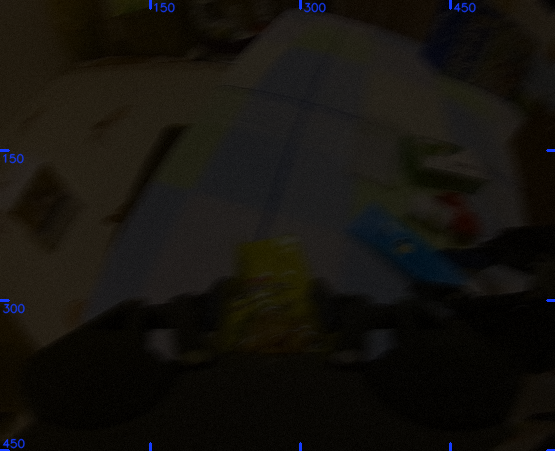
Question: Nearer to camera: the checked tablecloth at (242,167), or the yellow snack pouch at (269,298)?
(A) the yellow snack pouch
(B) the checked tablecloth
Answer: (A) the yellow snack pouch

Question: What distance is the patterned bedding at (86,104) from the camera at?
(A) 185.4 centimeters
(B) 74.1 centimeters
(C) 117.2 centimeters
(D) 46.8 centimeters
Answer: (B) 74.1 centimeters

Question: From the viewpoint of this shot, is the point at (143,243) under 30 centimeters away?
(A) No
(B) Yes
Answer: (B) Yes

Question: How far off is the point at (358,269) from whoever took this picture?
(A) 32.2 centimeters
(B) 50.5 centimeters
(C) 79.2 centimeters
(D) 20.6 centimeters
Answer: (D) 20.6 centimeters

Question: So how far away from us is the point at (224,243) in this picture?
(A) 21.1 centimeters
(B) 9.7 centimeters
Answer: (A) 21.1 centimeters

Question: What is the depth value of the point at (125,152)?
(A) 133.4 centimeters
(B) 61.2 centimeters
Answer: (B) 61.2 centimeters

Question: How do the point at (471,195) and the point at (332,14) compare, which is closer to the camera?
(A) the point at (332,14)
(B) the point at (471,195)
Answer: (B) the point at (471,195)

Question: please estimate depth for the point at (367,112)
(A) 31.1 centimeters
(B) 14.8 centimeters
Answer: (A) 31.1 centimeters

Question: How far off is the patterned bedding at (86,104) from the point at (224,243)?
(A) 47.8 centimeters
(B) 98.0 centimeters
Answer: (B) 98.0 centimeters

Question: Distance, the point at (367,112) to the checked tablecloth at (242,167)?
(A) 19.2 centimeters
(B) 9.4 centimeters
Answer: (A) 19.2 centimeters

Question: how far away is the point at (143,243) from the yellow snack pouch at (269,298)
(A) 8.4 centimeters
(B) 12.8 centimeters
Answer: (B) 12.8 centimeters

